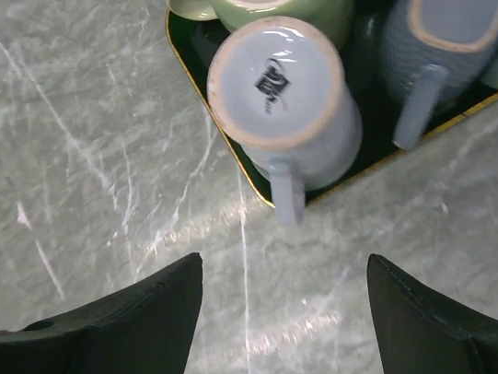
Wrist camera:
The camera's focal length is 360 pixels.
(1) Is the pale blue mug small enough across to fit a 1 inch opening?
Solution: No
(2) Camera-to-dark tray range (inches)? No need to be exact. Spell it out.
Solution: Eleven inches
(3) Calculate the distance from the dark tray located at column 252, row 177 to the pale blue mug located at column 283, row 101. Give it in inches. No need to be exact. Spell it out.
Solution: Four inches
